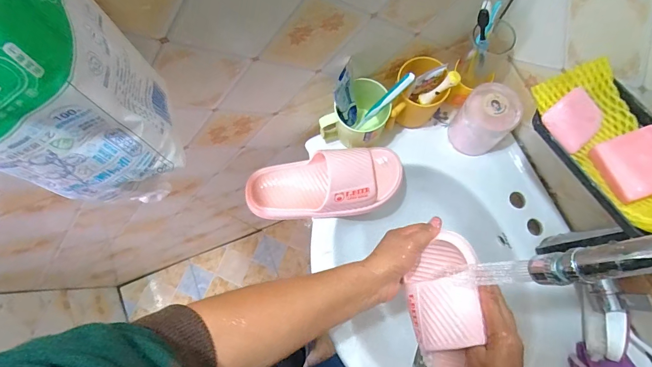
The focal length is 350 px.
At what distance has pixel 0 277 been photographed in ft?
2.439

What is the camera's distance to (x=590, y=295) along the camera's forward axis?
0.467 m

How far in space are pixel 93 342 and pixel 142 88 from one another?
183 millimetres

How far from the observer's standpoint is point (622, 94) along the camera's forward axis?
38.1 centimetres

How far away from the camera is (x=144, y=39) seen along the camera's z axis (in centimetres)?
32.0

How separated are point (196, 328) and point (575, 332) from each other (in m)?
0.542

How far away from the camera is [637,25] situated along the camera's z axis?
355mm

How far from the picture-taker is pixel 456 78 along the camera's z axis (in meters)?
0.516

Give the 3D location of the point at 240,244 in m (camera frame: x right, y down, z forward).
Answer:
(-0.324, 0.229, 1.331)

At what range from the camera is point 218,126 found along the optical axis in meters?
0.511

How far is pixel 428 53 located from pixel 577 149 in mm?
259

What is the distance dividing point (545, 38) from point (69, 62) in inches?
21.13

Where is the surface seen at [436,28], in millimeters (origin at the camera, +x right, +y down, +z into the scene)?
(156, -217, 494)

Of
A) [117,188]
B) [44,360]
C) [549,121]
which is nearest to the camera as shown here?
[44,360]

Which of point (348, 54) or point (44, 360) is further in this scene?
point (348, 54)

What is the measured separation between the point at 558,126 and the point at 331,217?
33.4 cm

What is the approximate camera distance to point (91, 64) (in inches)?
8.30

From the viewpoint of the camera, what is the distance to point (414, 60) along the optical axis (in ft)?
1.780

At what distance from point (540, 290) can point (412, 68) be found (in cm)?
40.0

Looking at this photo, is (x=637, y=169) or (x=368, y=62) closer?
(x=637, y=169)

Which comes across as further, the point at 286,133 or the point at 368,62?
the point at 286,133

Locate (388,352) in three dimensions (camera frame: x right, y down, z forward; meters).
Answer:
(0.105, 0.282, 0.590)

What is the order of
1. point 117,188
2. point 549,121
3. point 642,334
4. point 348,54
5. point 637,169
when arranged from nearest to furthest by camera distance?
1. point 117,188
2. point 637,169
3. point 549,121
4. point 348,54
5. point 642,334
